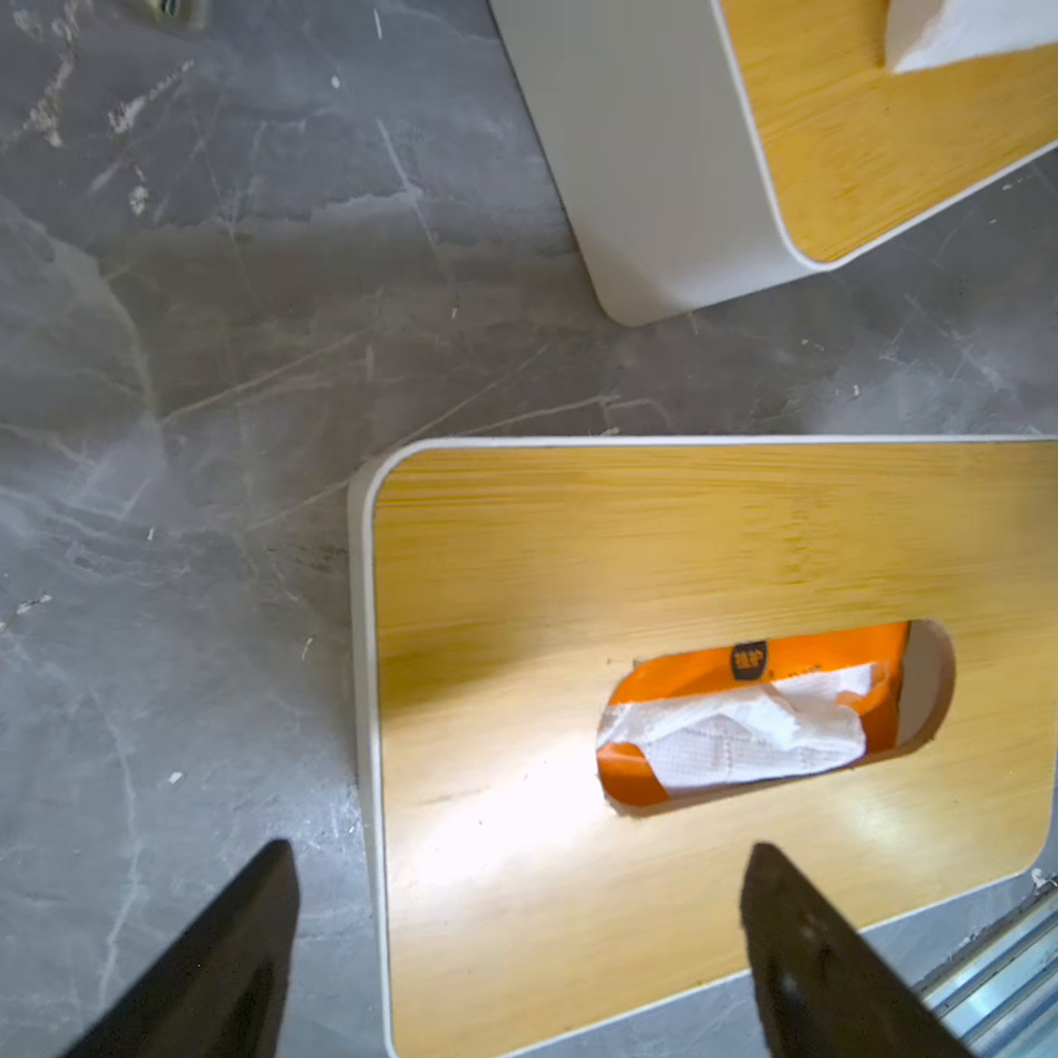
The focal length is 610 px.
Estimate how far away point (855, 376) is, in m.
0.271
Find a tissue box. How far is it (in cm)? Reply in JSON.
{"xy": [576, 567], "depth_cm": 12.9}
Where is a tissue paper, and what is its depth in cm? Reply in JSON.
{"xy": [741, 736], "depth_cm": 14.8}
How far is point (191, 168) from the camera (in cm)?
18.0
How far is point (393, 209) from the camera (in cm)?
20.0
